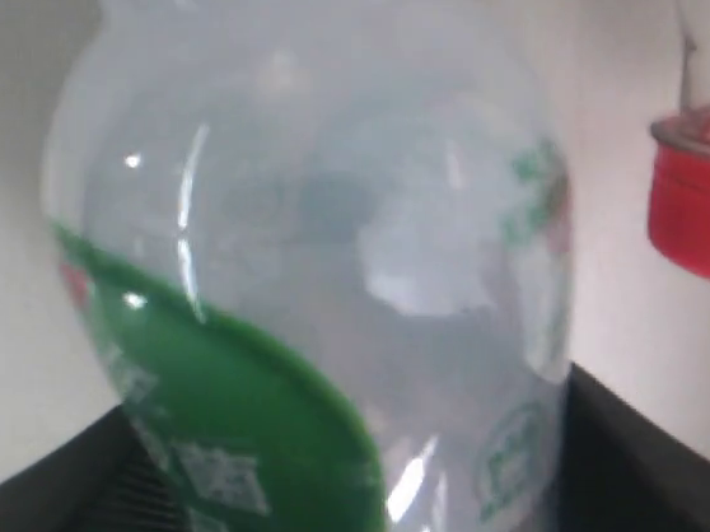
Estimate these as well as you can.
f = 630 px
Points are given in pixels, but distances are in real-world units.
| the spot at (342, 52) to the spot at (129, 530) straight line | 3.1 inches. |
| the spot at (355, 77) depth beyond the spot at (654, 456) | 0.9 inches. |
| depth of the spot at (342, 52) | 4.2 inches. |
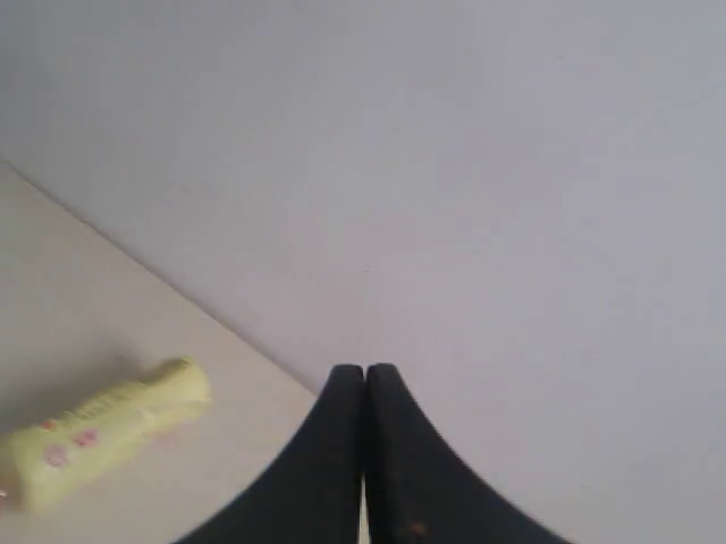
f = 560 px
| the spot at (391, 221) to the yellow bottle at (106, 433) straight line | 11.7 inches. |
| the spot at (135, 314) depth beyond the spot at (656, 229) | 7.8 inches. |
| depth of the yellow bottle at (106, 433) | 17.2 inches. |
